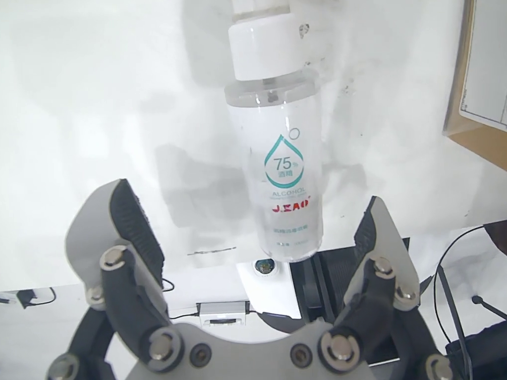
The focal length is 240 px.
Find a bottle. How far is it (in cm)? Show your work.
Location: (274, 94)
Edges: (227, 102), (319, 92)
Span in the image = sqrt((319 - 227)**2 + (102 - 92)**2) = 93 px
Actual span ~ 3.6 cm
Distance from the camera = focal length * actual span / span in the image = 240 * 3.6 / 93 = 9.3 cm
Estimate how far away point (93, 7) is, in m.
0.09
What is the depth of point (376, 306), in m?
0.07
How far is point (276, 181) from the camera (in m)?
0.10
